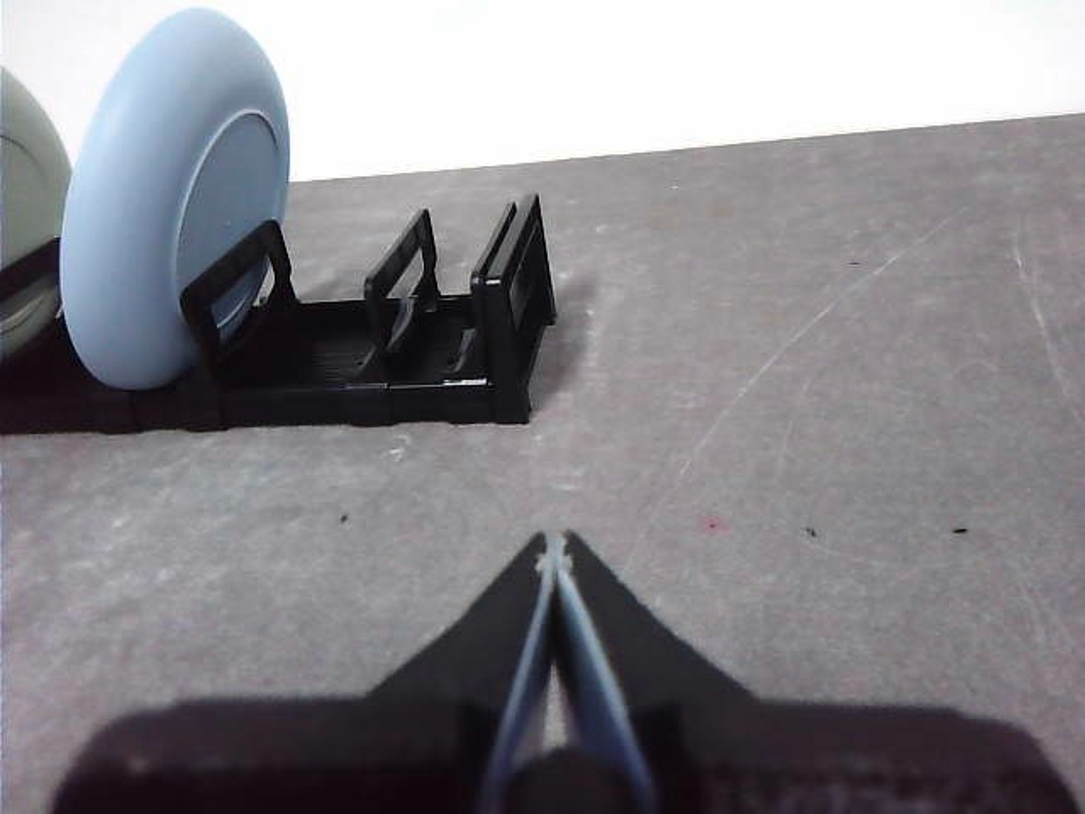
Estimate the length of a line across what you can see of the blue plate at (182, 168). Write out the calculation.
Physical size ≈ 18.0 cm
Edge pixels: (87, 366), (252, 37)
Size in pixels = √((252 - 87)² + (366 - 37)²) = 368 px
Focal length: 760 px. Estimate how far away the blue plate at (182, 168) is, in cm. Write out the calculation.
Distance = focal length × physical size / size in pixels = 760 × 18.0 / 368 = 37.2 cm
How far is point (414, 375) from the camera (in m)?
0.42
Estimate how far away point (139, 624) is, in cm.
29.9
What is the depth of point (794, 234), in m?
0.54
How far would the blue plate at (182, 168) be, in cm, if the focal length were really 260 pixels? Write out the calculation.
Distance = focal length × physical size / size in pixels = 260 × 18.0 / 368 = 12.7 cm
